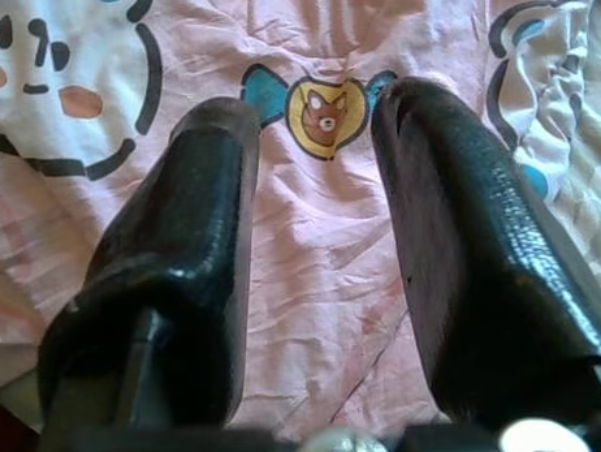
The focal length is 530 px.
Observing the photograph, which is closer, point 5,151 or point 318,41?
point 5,151

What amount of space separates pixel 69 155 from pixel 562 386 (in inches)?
12.50

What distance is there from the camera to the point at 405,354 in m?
0.313

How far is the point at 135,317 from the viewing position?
73mm

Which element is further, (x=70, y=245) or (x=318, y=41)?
(x=318, y=41)

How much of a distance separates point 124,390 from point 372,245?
0.278 meters

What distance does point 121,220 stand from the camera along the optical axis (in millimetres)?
81

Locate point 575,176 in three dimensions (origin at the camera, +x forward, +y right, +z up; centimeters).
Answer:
(38.1, 20.5, 3.7)

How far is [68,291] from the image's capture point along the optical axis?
32.7 centimetres

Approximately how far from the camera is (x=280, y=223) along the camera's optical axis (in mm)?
344

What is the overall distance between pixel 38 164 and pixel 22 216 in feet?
0.111

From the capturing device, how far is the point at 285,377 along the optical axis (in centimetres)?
30.9

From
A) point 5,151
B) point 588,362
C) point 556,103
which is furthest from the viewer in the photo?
point 556,103

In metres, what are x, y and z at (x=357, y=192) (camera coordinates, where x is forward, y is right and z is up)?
(0.354, 0.038, 0.023)

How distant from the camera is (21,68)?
327mm

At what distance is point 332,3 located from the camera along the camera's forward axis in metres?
0.417

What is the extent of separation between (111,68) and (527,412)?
0.347m

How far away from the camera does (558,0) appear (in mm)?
392

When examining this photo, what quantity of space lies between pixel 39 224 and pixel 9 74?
9.7 cm

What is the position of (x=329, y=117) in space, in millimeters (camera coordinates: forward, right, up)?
(377, 21, 79)

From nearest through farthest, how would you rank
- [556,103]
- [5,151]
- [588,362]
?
[588,362], [5,151], [556,103]

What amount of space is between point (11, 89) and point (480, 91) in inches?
12.79
